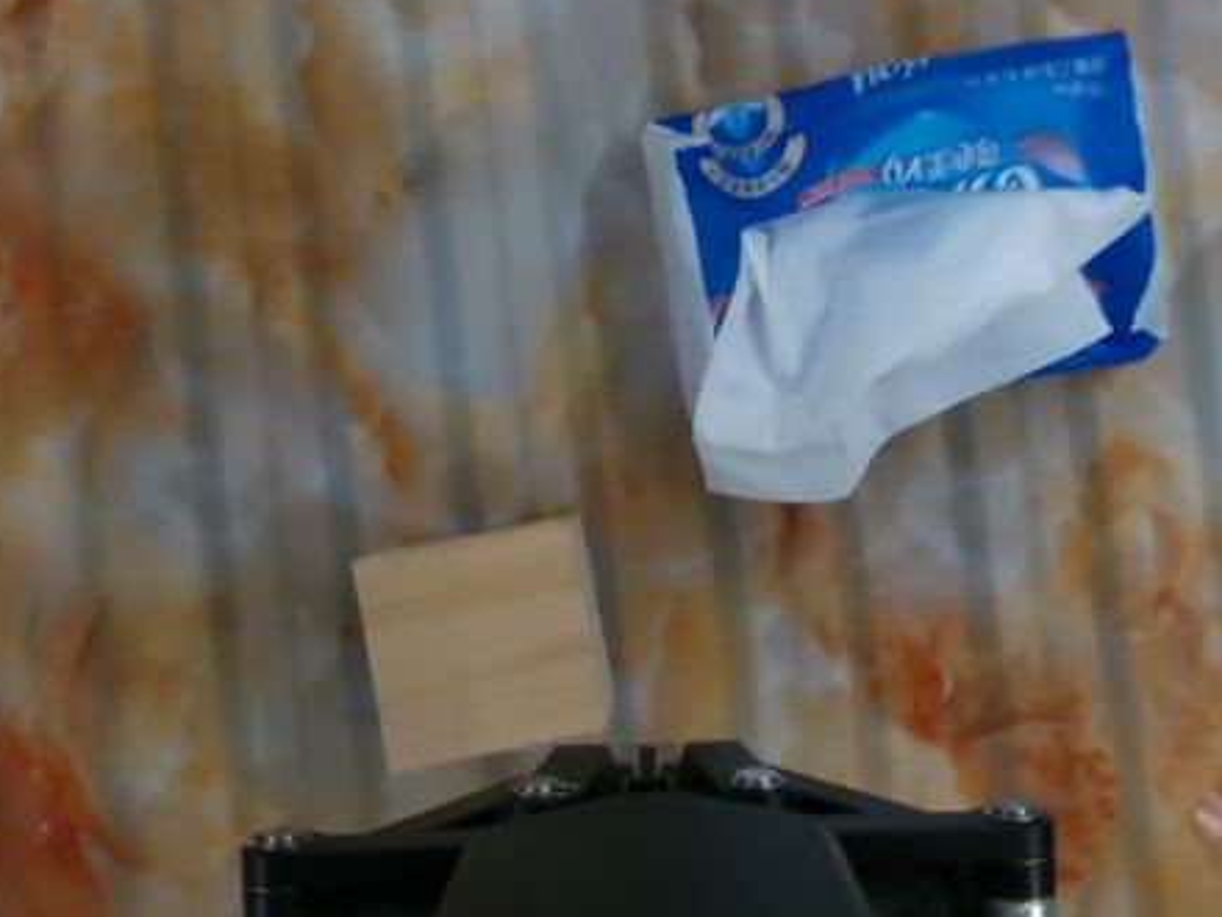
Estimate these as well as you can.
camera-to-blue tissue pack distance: 35.7 centimetres.
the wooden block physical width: 6.3 centimetres.
